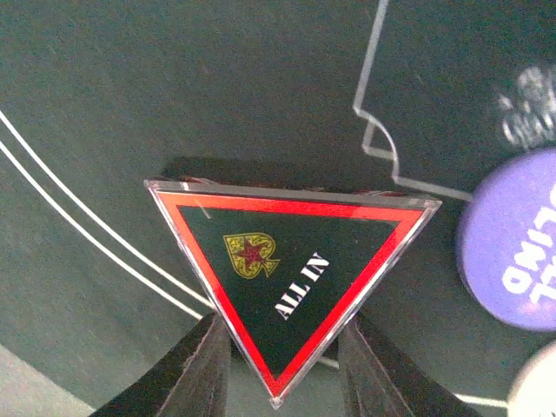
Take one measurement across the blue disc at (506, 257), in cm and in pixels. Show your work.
Physical size ≈ 4.2 cm
Edges: (506, 163), (506, 322)
Size in pixels = 322 - 163 = 159 px
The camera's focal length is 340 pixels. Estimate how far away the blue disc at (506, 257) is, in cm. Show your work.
Depth = focal length × physical size / size in pixels = 340 × 4.2 / 159 = 9.0 cm
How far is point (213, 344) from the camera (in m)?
0.076
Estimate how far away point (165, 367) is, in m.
0.061
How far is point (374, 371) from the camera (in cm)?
6.2
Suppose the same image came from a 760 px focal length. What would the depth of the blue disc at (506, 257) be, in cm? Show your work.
Depth = focal length × physical size / size in pixels = 760 × 4.2 / 159 = 20.1 cm
